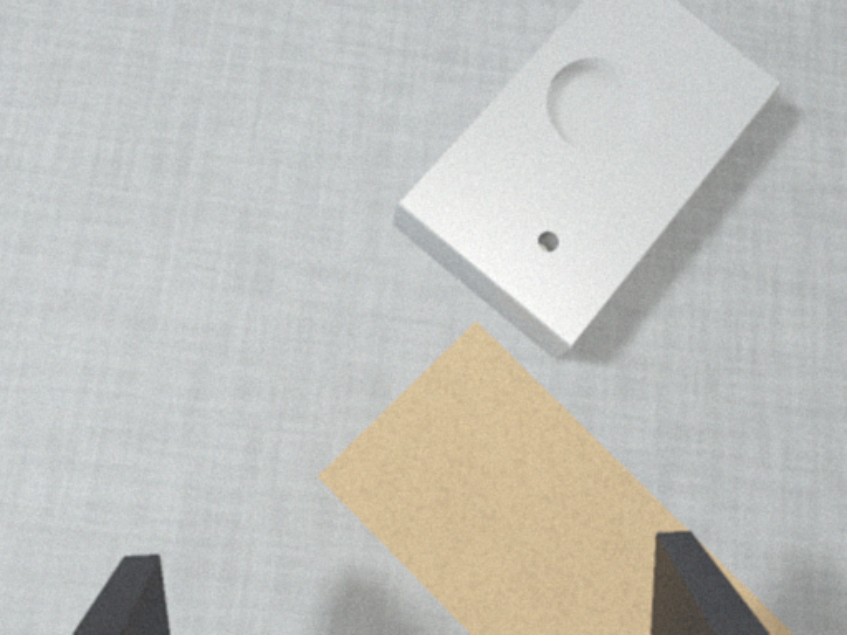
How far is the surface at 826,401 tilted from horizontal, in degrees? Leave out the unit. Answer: 0
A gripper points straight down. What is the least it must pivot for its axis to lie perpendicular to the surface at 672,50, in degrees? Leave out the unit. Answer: 0
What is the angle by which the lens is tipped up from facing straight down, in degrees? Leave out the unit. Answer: 14
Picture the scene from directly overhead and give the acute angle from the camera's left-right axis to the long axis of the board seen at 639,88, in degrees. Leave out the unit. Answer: 50
